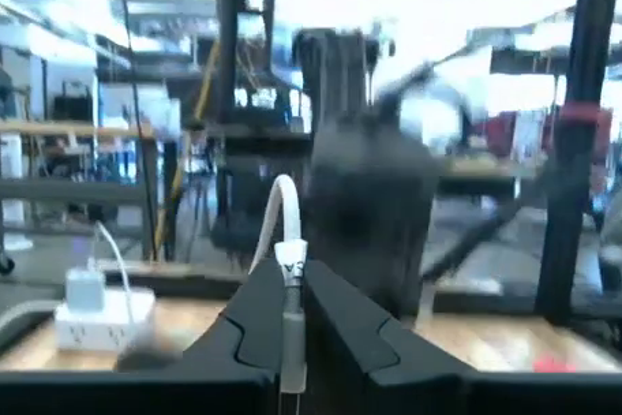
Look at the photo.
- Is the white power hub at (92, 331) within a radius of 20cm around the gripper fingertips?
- no
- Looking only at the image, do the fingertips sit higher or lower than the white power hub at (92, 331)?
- higher
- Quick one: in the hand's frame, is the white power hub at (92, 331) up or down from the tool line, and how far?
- down by 24.5cm
